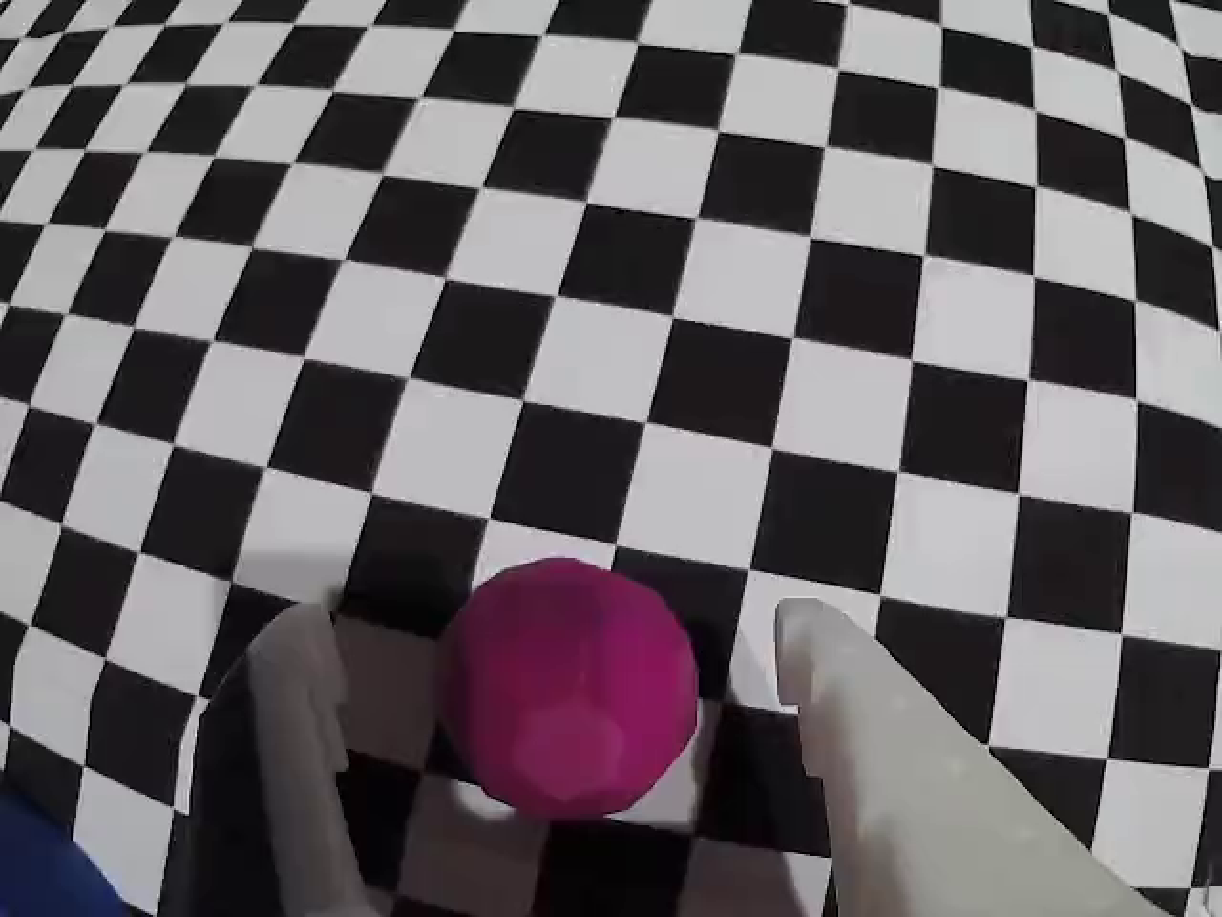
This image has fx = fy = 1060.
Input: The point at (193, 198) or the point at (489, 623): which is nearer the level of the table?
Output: point at (193, 198)
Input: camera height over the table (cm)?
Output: 15
